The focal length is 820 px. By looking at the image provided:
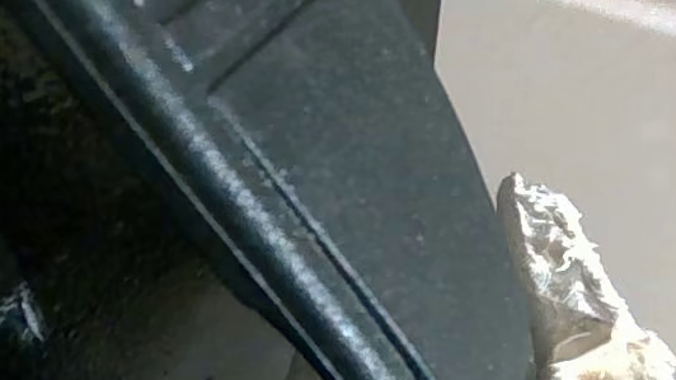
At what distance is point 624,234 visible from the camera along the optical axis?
0.359 meters

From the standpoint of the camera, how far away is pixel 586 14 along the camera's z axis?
393mm

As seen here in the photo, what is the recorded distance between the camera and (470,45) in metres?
0.402

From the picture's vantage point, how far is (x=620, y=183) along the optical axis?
36.5 centimetres

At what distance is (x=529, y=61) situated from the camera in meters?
0.391

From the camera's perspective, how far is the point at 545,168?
37.4cm
